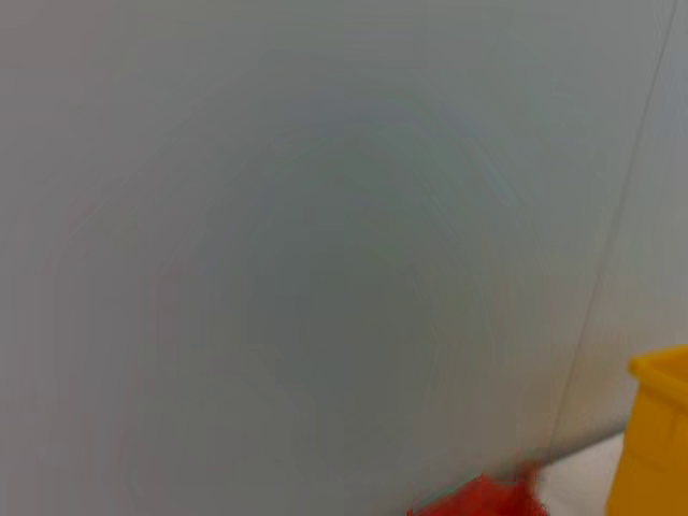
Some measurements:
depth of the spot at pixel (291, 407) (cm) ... 34
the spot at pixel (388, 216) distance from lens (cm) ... 33
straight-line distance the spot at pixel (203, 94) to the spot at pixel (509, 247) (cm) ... 21
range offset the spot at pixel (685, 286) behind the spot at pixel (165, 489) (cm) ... 22
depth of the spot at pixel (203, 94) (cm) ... 26
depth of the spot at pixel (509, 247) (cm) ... 39
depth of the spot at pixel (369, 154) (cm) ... 31
